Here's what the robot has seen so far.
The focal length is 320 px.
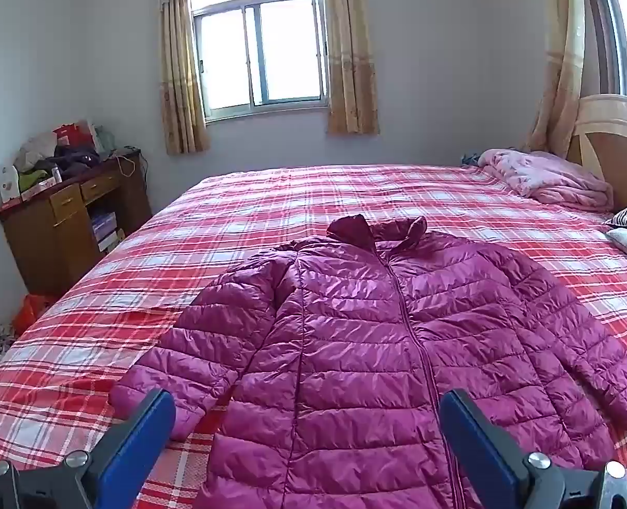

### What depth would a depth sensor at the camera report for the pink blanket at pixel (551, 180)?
around 3.4 feet

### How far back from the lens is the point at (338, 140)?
around 7.5 feet

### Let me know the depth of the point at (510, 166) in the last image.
around 3.8 feet

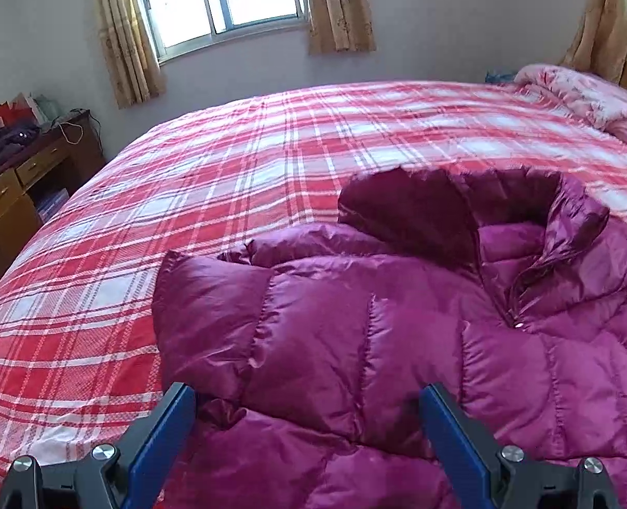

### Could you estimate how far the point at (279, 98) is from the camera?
around 3.0 feet

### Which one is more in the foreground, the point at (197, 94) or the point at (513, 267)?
the point at (513, 267)

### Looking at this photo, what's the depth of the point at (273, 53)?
around 5.2 feet

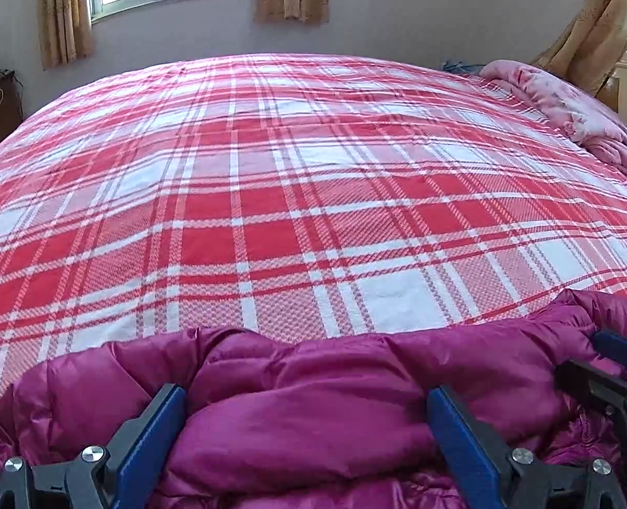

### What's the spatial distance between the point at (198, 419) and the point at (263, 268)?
around 0.3 feet

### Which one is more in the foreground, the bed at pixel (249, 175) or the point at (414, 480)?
the point at (414, 480)

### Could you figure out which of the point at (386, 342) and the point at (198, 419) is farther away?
the point at (386, 342)

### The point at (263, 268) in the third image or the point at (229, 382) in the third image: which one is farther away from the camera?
the point at (263, 268) in the third image

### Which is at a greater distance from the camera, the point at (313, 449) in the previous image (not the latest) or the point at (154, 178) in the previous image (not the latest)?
the point at (154, 178) in the previous image (not the latest)

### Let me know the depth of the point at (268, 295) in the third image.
around 0.5 feet

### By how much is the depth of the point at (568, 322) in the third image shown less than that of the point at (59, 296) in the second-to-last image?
0.5 feet

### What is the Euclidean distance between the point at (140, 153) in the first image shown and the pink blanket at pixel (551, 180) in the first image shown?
around 9.0 feet

